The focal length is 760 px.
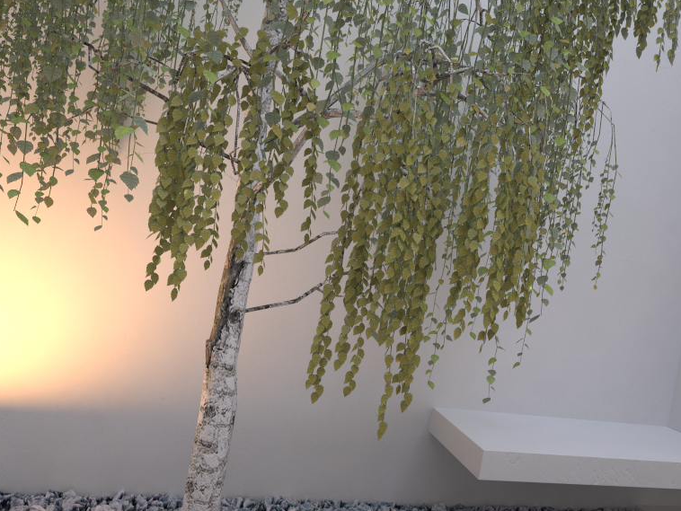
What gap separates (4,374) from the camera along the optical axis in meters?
2.92

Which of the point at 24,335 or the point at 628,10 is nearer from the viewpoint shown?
the point at 628,10

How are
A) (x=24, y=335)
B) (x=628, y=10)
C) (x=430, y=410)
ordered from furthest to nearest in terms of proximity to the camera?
(x=430, y=410), (x=24, y=335), (x=628, y=10)

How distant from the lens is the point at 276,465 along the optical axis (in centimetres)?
305

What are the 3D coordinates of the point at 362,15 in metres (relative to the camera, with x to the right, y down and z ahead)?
(0.04, -0.48, 1.60)

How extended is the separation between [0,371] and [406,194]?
2.00 meters

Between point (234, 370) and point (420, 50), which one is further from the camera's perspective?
point (234, 370)

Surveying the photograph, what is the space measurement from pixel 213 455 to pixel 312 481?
75 cm

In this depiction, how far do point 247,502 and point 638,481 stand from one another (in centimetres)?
147

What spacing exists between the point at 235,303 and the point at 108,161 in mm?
635

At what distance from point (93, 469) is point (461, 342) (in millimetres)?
1416

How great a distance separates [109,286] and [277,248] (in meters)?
0.58

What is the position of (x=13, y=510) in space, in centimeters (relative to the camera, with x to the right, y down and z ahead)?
(-101, 83, 272)

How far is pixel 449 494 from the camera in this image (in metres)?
3.15

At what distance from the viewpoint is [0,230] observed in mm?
2912

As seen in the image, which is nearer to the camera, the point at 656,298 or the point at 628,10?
the point at 628,10

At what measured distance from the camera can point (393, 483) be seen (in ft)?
10.2

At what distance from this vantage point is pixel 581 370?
3213mm

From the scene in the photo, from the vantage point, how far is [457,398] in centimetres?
314

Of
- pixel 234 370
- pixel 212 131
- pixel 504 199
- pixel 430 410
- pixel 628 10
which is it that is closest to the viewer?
pixel 504 199

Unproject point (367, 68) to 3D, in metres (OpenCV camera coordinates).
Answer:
(0.08, -0.58, 2.47)

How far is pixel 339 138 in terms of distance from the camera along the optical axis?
3048mm

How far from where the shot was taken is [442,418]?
2967mm
